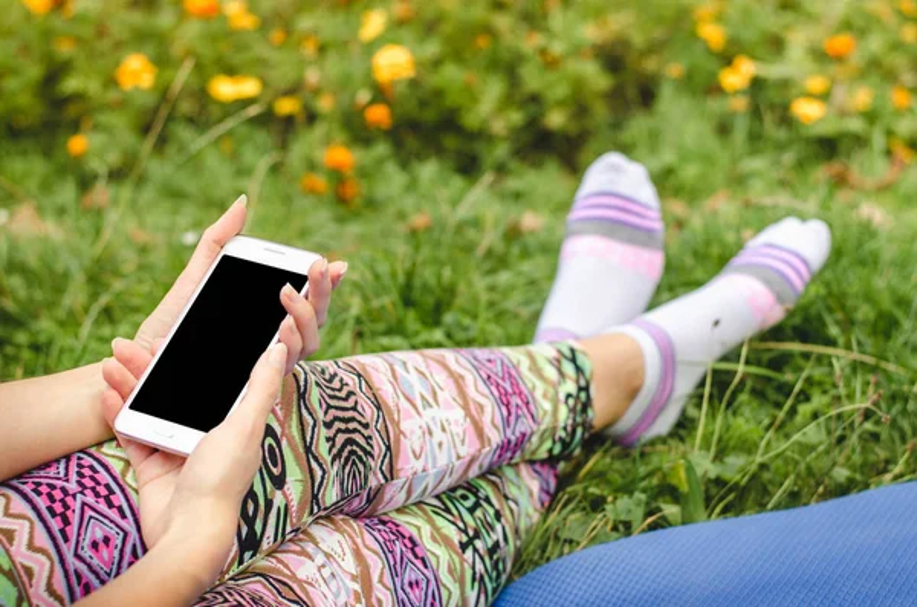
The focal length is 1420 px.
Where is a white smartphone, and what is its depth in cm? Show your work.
Location: (214, 346)
Opposite edges: (147, 444), (281, 245)
Span in pixels = √((281 - 147)² + (444 - 245)²) = 240 px
True span ≈ 13.3 cm
Distance = focal length × true span / span in pixels = 1420 × 13.3 / 240 = 78.7 cm
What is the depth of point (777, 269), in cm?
109.9
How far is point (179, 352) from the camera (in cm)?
78.6
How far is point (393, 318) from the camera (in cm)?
109.5
